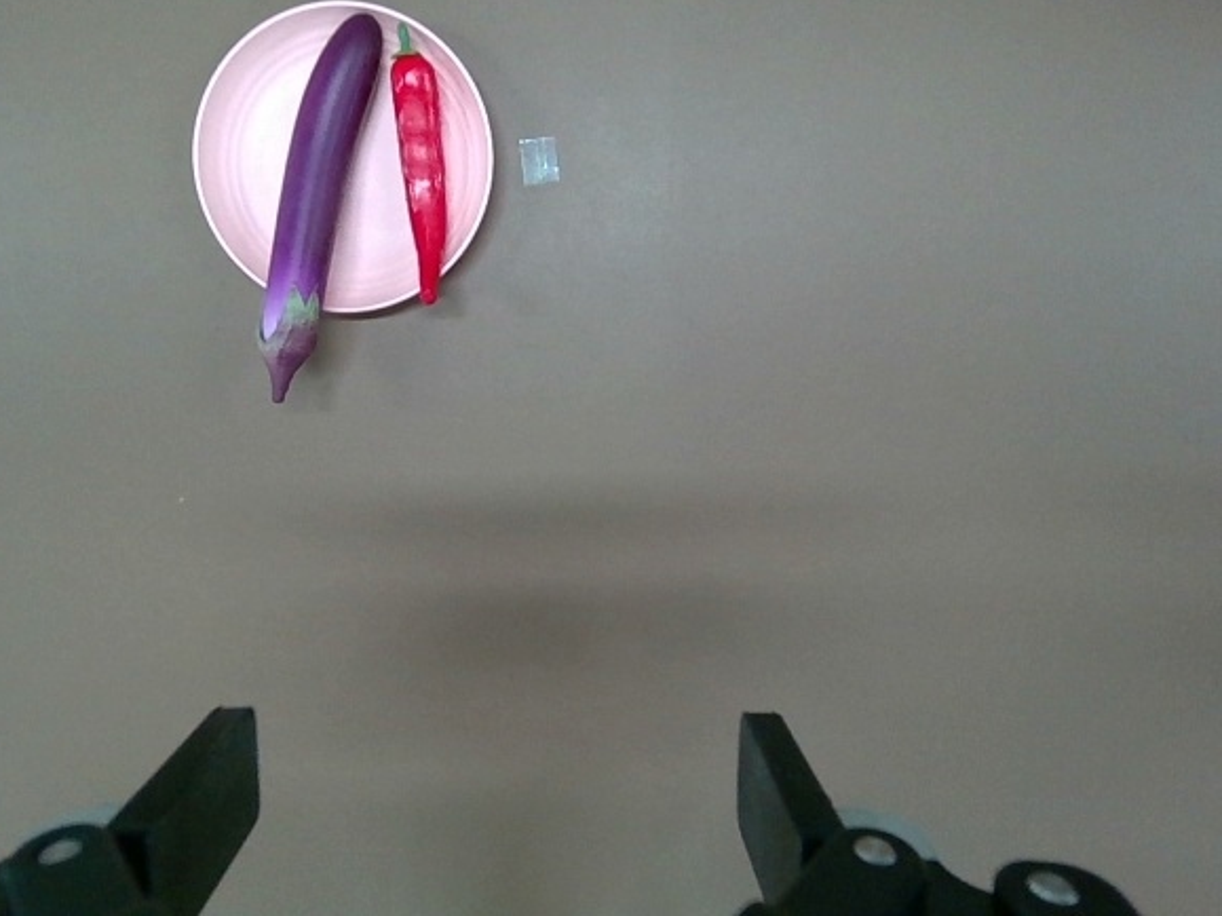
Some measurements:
> Suppose the lens faces south horizontally: is the pink plate at (247, 108) more to the west or east of the image centre?
East.
> Is the red chili pepper at (412, 72)'s pixel x-coordinate less than half the image width?
Yes.
